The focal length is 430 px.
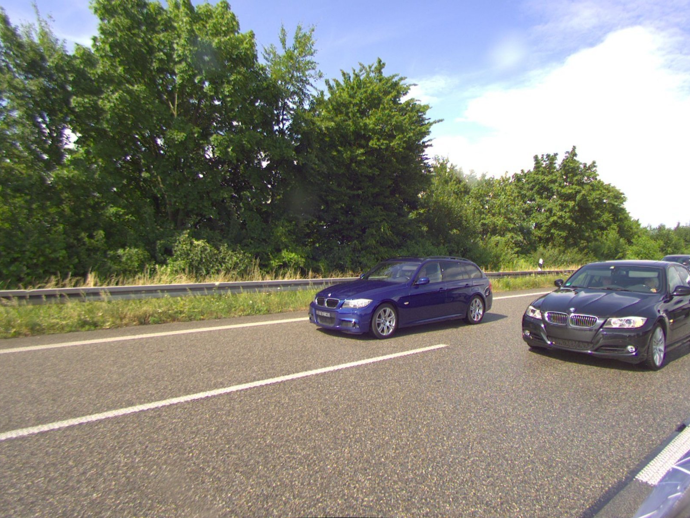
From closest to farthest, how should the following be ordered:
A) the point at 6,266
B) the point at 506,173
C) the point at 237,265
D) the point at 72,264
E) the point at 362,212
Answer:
the point at 6,266 < the point at 72,264 < the point at 237,265 < the point at 362,212 < the point at 506,173

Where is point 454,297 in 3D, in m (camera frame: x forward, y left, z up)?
(8.76, -2.23, -0.76)

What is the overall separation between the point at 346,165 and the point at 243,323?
11.0 meters

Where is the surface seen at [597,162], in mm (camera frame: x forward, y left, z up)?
(31461, -18533, 6833)

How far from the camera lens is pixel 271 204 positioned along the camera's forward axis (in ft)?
52.6

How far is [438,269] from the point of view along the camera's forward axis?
29.8 ft

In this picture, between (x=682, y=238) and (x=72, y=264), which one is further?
(x=682, y=238)

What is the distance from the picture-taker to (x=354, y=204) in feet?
60.3

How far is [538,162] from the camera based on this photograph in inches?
1283

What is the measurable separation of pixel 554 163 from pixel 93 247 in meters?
32.3

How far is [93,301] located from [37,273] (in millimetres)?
2814

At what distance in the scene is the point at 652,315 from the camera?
569 centimetres

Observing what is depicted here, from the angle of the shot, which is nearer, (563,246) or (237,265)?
(237,265)

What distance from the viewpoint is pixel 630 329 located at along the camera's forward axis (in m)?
5.53

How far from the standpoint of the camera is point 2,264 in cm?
1052

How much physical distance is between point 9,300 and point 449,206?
20.2 meters

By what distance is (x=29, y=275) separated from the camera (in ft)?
33.8

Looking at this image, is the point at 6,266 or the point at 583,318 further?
the point at 6,266

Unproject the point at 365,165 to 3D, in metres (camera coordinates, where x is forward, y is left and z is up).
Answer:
(18.10, -0.86, 3.81)

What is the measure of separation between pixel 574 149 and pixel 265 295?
27.9 m

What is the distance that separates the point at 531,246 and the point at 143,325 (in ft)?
93.2

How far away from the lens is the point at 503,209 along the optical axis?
2874 cm

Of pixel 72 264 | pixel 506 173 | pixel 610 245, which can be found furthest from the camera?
pixel 610 245
